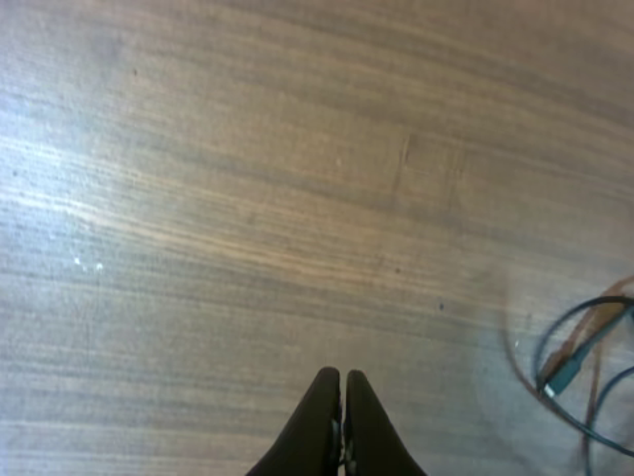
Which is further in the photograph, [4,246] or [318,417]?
[4,246]

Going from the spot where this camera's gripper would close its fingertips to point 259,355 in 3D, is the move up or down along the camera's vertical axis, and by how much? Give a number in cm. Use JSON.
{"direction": "down", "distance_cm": 2.8}

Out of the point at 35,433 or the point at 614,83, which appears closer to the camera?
the point at 35,433

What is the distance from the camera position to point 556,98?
0.272 m

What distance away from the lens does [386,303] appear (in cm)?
24.3

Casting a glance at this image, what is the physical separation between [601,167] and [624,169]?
19 mm

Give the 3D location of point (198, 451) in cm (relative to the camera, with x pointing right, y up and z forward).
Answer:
(-6.0, -10.9, 22.2)

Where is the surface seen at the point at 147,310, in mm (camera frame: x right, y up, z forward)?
(-85, -36, 222)

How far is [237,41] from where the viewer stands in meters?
0.239

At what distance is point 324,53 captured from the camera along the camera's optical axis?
24.7 cm

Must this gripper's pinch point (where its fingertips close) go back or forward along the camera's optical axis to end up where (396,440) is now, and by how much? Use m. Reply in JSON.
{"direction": "back", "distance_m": 0.033}

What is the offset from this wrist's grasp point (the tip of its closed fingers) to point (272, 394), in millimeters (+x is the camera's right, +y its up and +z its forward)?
(-29, -49, 135)

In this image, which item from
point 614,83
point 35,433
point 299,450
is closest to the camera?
point 299,450

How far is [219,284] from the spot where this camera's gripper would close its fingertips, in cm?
14.6

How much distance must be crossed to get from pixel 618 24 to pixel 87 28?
337 millimetres

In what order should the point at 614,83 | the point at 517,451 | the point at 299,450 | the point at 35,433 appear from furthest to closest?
the point at 614,83, the point at 517,451, the point at 35,433, the point at 299,450

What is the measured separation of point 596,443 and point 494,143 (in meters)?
0.203

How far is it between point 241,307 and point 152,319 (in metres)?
0.044

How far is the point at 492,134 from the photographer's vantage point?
0.859ft

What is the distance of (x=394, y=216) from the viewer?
0.247 metres

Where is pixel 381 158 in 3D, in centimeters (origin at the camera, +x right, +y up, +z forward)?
(3.8, 4.7, 24.9)

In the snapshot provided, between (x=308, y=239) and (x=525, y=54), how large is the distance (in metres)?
0.188

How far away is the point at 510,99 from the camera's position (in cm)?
26.6

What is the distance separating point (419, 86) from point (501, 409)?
0.661 ft

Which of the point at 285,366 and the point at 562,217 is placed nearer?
the point at 285,366

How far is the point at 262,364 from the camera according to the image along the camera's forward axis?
230 millimetres

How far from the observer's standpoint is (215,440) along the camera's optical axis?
8.80 inches
